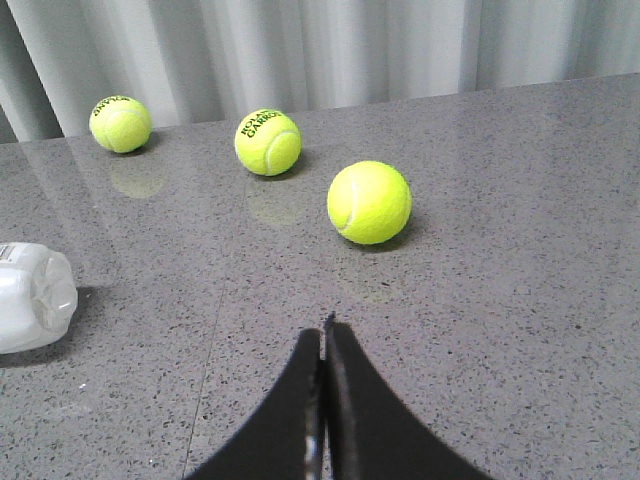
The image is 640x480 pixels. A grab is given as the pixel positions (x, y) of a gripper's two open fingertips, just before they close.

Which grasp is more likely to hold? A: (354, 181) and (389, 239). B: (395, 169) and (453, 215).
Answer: A

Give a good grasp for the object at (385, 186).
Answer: [[320, 216], [420, 199]]

